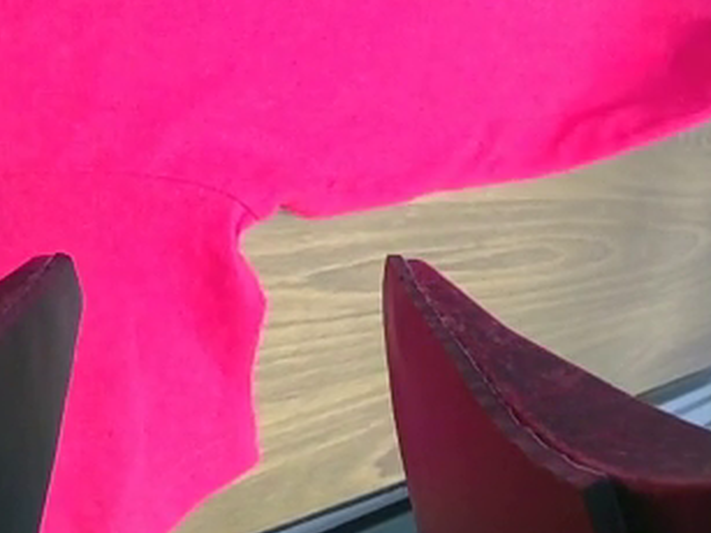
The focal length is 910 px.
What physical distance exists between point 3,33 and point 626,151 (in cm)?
39.6

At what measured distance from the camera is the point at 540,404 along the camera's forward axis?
0.089 meters

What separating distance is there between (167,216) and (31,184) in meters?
0.049

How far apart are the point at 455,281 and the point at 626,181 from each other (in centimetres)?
16.8

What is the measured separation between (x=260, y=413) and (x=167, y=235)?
0.101m

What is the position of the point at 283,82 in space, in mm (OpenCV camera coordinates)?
(-23, -59, 285)

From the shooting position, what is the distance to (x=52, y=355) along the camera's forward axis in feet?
0.425

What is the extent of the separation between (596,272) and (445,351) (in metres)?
0.460

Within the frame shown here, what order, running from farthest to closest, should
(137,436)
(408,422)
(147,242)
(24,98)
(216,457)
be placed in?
(216,457) → (137,436) → (147,242) → (24,98) → (408,422)

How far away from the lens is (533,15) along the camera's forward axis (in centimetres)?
38.7

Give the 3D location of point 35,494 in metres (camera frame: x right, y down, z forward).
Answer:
(-0.044, 0.031, 0.123)

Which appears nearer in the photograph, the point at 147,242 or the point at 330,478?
the point at 147,242

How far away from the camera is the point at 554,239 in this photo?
1.604ft

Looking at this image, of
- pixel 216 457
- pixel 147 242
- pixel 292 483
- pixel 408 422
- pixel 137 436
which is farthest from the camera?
pixel 292 483

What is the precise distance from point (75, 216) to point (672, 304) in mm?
528

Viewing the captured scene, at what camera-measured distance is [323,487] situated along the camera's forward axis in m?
0.398

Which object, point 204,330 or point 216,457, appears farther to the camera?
point 216,457

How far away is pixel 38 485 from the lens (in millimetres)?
124

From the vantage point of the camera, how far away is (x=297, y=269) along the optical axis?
33.0 centimetres

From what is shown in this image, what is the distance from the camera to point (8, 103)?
0.212 meters

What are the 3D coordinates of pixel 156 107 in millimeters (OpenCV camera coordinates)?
(-56, -45, 249)

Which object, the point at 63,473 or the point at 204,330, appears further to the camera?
the point at 204,330

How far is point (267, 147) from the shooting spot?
0.289 m
